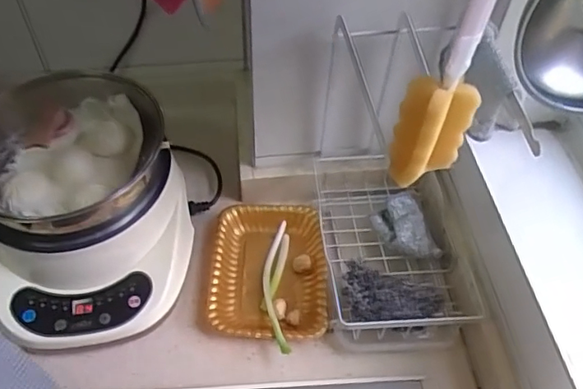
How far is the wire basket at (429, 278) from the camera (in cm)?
64.4
